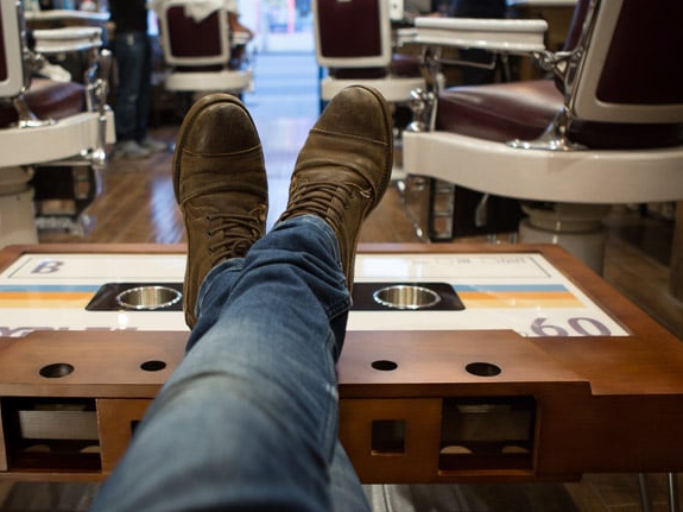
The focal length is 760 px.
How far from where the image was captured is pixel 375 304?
122 centimetres

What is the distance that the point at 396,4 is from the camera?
4.02 m

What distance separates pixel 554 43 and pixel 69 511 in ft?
8.76

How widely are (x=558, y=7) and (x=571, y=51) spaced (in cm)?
174

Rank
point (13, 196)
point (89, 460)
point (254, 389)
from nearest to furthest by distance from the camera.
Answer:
1. point (254, 389)
2. point (89, 460)
3. point (13, 196)

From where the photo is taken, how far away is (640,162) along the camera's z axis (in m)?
1.59

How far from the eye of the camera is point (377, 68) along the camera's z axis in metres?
3.96

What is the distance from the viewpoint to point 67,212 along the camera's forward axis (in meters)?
3.10

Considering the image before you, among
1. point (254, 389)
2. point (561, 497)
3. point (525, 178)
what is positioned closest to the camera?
point (254, 389)

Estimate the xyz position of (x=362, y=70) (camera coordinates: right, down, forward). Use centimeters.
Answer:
(11, -98, 402)

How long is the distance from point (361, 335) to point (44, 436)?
0.41 meters

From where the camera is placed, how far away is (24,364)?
85cm

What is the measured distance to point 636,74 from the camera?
4.91 ft

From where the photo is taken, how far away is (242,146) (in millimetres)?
1107

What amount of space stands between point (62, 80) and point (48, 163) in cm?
55

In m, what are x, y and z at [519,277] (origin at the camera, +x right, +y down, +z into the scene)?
(0.31, 0.04, 1.38)

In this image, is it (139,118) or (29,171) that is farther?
(139,118)

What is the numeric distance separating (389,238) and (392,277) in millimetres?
1482

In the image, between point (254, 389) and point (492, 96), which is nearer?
point (254, 389)

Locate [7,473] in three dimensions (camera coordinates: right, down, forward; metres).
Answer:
(-0.37, 0.24, 0.82)

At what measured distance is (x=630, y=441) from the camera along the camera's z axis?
34.2 inches

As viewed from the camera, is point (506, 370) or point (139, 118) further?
point (139, 118)

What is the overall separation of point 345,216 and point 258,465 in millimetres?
661
